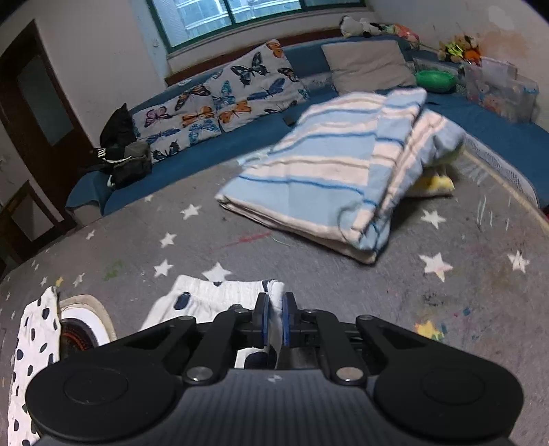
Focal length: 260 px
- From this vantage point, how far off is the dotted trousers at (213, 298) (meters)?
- approx. 0.179 meters
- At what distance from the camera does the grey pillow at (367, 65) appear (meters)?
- approx. 1.356 meters
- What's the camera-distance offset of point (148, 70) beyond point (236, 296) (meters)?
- approx. 1.264 meters
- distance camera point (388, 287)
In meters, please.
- approx. 0.178 meters
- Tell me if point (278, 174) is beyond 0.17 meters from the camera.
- yes
